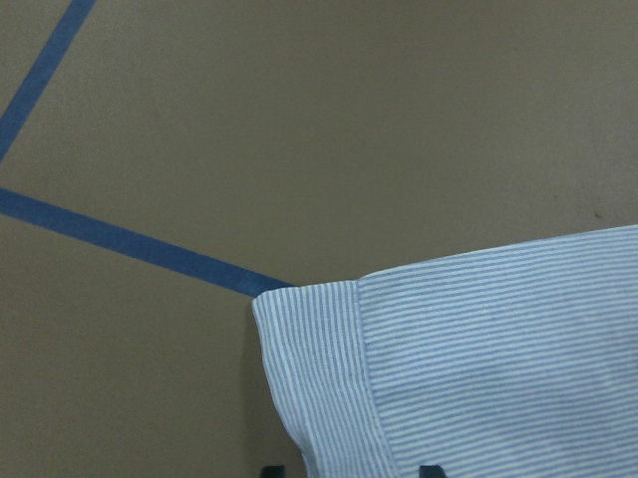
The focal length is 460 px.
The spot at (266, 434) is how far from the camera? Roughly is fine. Close to 17 centimeters.
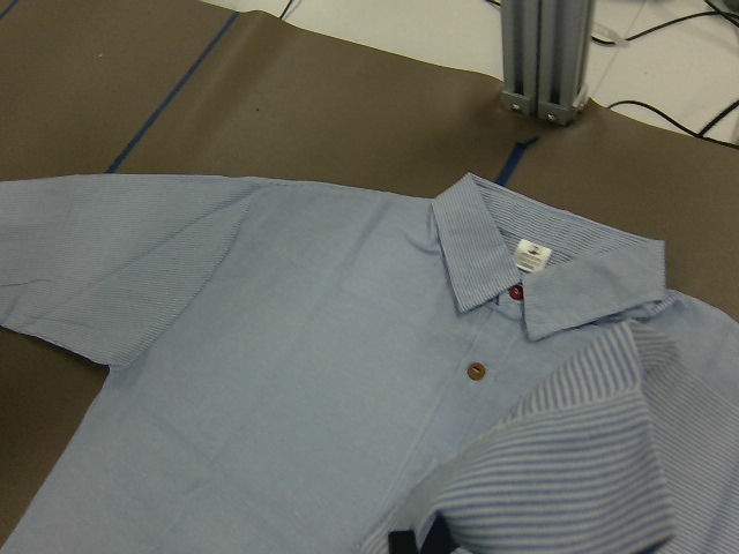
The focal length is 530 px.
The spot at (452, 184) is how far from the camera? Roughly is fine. Close to 48 centimeters.
